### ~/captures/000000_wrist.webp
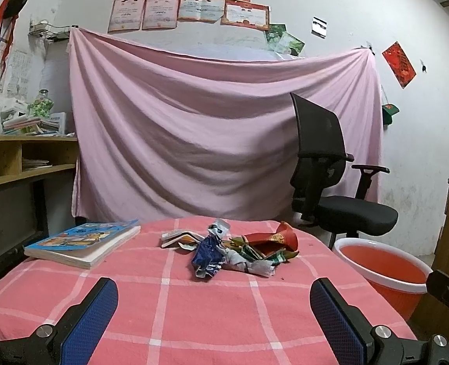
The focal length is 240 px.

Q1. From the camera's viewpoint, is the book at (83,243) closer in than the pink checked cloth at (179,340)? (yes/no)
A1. no

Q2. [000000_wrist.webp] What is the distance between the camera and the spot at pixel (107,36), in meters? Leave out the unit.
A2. 1.009

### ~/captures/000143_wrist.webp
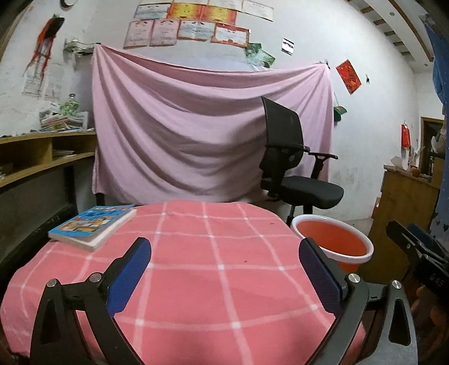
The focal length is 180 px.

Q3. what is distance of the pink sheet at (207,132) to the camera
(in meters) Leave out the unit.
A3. 1.114

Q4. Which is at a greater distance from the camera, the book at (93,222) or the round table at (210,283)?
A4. book

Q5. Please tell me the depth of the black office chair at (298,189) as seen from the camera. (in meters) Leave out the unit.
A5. 0.811

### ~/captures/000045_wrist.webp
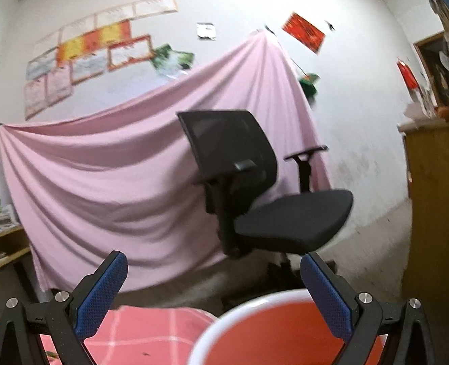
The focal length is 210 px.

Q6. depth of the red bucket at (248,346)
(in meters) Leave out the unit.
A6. 0.263

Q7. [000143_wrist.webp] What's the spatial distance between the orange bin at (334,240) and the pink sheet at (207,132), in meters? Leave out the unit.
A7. 0.928

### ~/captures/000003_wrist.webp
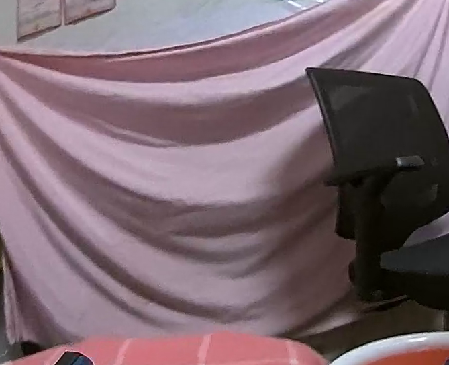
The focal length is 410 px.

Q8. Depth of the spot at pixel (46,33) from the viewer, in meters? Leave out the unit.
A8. 1.334

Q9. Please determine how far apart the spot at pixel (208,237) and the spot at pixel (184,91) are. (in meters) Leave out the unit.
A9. 0.440

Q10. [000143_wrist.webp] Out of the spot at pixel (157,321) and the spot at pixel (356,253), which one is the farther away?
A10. spot at pixel (356,253)

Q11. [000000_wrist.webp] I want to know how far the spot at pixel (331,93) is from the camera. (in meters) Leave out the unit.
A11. 1.277

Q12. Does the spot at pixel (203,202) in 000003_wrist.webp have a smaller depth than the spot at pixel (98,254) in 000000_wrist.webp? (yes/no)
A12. no

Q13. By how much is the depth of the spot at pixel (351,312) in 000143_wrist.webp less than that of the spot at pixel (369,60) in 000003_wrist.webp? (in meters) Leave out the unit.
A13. 1.162

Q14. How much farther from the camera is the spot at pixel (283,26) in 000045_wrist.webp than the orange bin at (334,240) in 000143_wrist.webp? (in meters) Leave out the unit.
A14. 0.647

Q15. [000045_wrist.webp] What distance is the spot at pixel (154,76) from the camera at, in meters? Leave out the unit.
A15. 0.999

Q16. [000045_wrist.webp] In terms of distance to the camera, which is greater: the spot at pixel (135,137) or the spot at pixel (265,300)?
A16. spot at pixel (135,137)

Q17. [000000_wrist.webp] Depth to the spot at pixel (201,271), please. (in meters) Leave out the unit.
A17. 0.265

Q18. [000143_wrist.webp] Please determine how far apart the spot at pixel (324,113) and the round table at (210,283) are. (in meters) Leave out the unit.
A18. 1.529

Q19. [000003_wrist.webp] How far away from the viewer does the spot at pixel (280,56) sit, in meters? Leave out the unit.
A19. 1.219

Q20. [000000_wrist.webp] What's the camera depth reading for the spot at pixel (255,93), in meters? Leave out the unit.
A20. 1.196

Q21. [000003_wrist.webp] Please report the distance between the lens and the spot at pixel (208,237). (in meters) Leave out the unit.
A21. 1.185

